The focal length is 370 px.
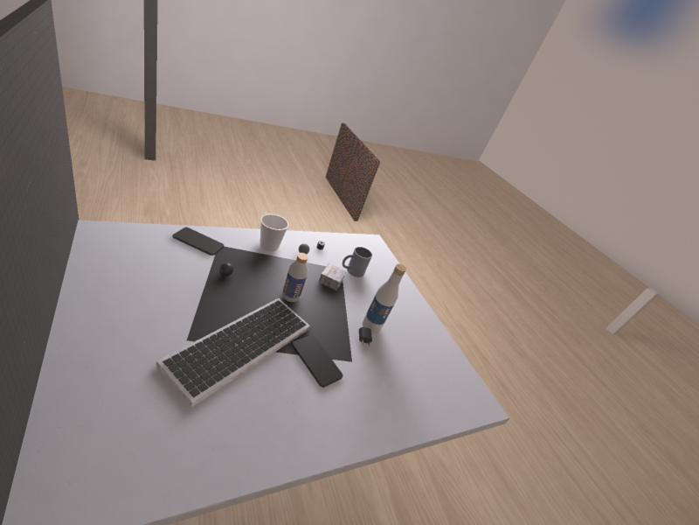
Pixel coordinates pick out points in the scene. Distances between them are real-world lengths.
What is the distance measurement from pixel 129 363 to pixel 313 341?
1.369 ft

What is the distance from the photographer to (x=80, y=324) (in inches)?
31.98

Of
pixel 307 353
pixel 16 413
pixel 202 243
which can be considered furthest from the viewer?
pixel 202 243

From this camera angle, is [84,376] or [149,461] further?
[84,376]

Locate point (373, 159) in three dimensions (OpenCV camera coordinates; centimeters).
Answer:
(18.6, -79.6, 284.0)

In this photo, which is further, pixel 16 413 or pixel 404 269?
pixel 404 269

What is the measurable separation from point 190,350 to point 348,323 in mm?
435

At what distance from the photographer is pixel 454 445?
1.710m

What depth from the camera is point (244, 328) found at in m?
0.922

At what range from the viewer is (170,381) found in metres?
0.768

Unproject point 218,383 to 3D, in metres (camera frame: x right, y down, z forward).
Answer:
(-0.281, 0.260, 0.788)

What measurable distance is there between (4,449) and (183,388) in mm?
272

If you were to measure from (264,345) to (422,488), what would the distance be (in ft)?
3.513

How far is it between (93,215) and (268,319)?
1814 mm

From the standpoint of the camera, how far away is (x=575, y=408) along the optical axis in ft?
7.101

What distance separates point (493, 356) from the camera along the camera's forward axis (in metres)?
2.298

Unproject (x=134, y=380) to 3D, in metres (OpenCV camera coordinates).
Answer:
(-0.442, 0.241, 0.752)

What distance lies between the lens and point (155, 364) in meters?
0.788

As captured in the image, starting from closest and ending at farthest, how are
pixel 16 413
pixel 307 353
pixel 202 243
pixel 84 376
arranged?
pixel 16 413, pixel 84 376, pixel 307 353, pixel 202 243

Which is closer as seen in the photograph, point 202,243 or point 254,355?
point 254,355

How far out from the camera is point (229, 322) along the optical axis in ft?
3.096

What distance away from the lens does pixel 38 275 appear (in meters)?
0.696

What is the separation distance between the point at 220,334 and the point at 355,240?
2.347 ft
